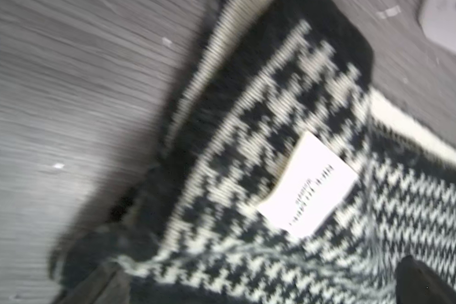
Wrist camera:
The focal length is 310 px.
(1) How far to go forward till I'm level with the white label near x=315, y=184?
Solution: The white label near x=315, y=184 is 7.3 centimeters ahead.
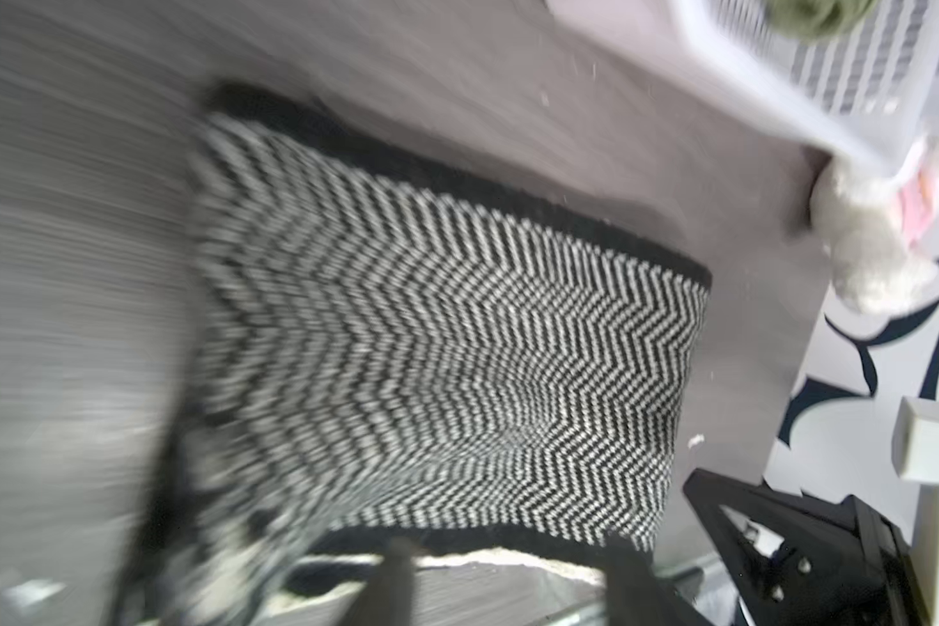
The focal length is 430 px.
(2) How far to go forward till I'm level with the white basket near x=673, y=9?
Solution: The white basket near x=673, y=9 is 9.8 centimeters ahead.
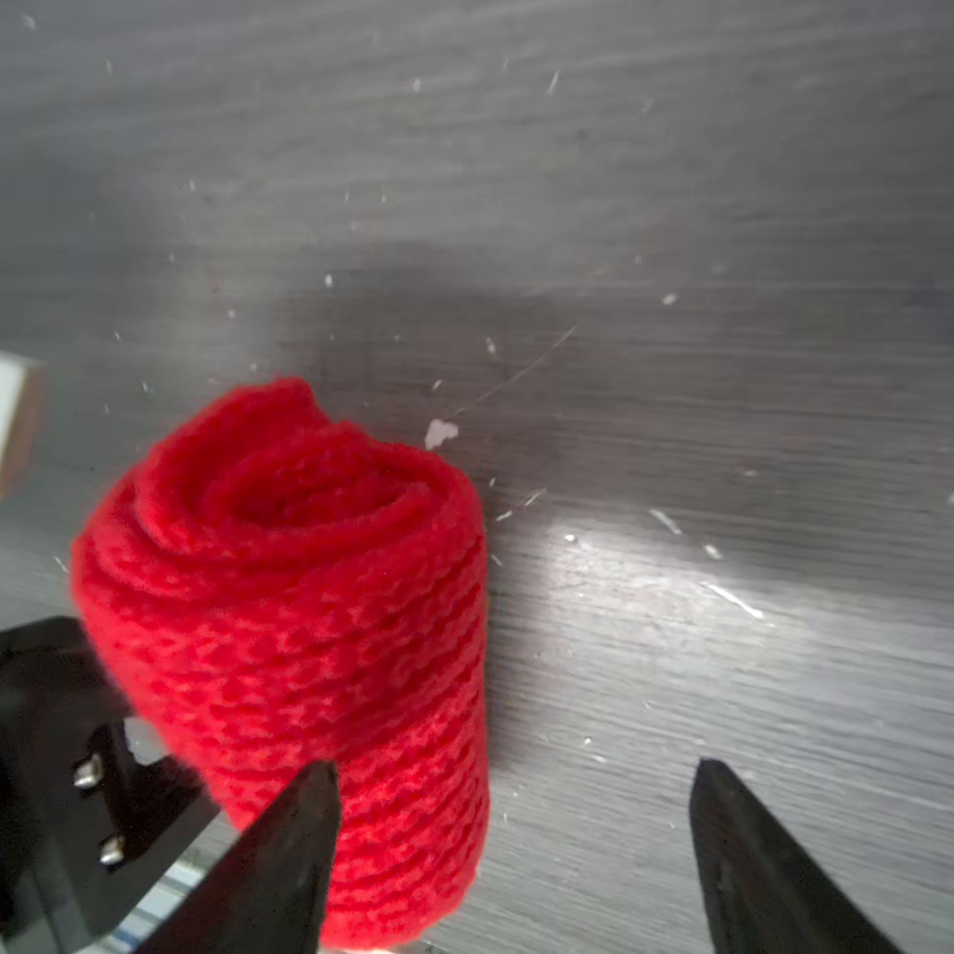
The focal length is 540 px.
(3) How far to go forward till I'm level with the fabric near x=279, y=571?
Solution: The fabric near x=279, y=571 is 1.5 centimeters ahead.
